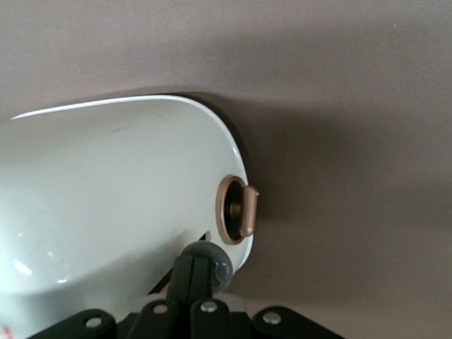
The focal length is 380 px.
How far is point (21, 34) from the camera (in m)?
0.303
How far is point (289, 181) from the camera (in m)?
0.247
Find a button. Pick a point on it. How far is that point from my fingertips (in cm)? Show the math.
Where the fingertips would meet: at (199, 276), depth ≈ 15.5 cm
Button: at (248, 211), depth ≈ 21.6 cm
Ahead = object depth - fingertip depth = 21.6 - 15.5 = 6.1 cm
Right of the fingertips ≈ 2.4 cm
Down from the fingertips ≈ -1.6 cm
Straight-line distance = √(ahead² + right² + down²) = √(6.1² + 2.4² + (-1.6)²) = 6.7 cm
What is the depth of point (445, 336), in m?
0.234
